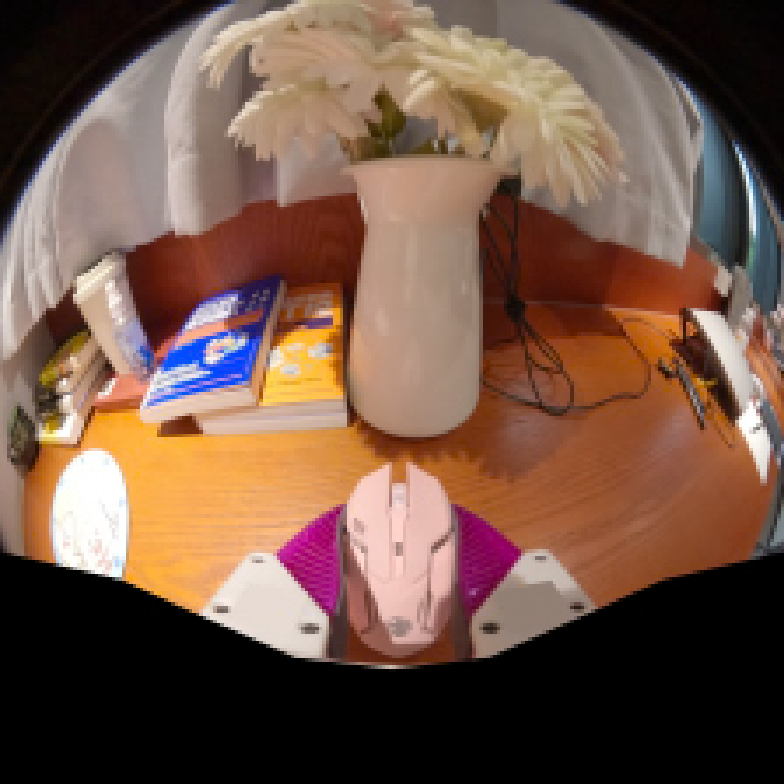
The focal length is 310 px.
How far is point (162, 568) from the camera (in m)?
0.163
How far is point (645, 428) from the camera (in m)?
0.266
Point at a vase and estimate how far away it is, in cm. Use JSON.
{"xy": [414, 351], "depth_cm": 21.4}
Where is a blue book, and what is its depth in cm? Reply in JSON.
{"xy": [215, 362], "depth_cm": 25.4}
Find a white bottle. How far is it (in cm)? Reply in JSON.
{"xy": [134, 358], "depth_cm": 25.6}
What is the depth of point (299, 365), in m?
0.277
